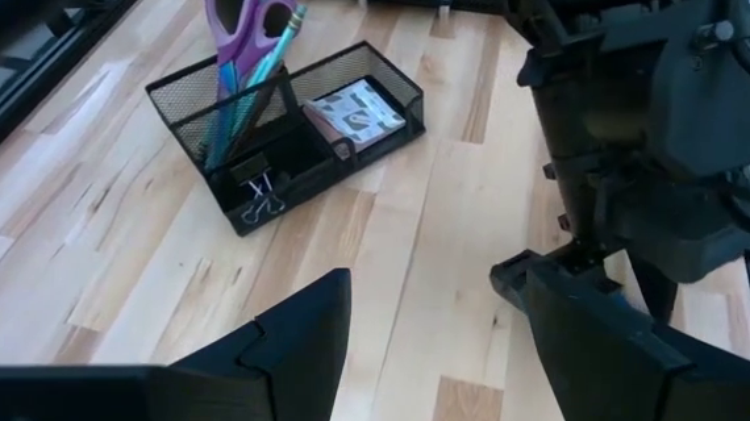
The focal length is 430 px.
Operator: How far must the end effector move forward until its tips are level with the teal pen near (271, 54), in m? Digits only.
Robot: 0.262
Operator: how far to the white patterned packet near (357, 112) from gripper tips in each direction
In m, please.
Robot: left 0.058, up 0.005, forward 0.344
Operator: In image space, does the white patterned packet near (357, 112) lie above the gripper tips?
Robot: yes
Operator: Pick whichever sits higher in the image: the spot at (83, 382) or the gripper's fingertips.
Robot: the gripper's fingertips
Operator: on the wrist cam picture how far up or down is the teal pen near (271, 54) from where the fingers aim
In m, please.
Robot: up 0.060
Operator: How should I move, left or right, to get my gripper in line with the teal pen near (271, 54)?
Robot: left
